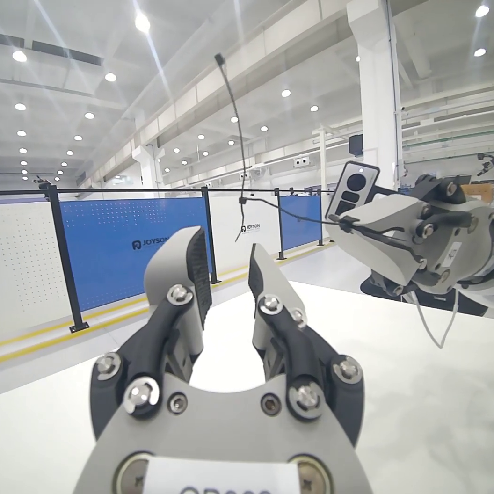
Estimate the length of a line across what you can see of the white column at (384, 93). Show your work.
Actual span ≈ 66.6 cm
Edges: (360, 96), (399, 92)
Apparent span = √((399 − 360)² + (96 − 92)²) = 39 px
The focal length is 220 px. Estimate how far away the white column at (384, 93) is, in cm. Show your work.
Distance = focal length × actual span ÷ apparent span = 220 × 66.6 ÷ 39 = 375.7 cm
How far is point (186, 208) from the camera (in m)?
2.507
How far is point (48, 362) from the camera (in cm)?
140.6
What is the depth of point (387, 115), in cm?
396.2
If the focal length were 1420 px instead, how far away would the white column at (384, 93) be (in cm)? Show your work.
Distance = focal length × actual span ÷ apparent span = 1420 × 66.6 ÷ 39 = 2424.9 cm
